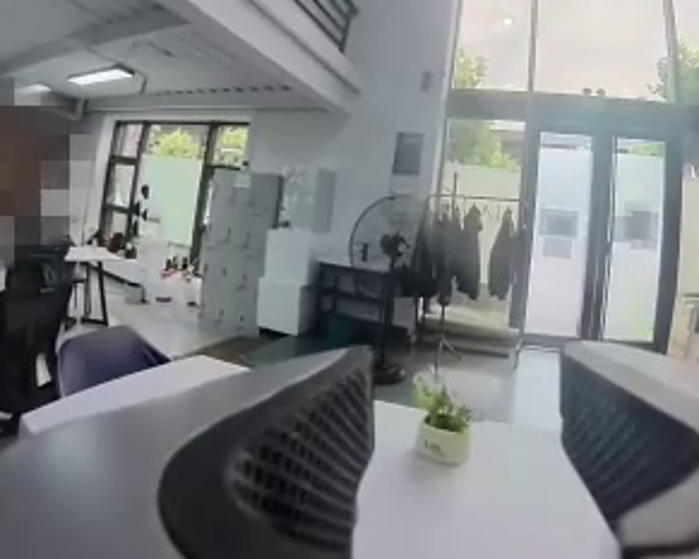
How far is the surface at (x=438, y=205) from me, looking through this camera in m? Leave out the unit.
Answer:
3.66
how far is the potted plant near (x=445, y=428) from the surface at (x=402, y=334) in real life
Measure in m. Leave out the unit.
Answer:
3.08
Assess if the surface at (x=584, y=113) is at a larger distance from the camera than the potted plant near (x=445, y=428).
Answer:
Yes
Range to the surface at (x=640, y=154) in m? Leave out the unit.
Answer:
2.89
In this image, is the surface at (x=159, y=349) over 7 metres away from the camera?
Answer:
No
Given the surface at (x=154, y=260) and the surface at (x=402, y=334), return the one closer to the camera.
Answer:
surface at (x=402, y=334)
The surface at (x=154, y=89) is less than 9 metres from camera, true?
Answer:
Yes
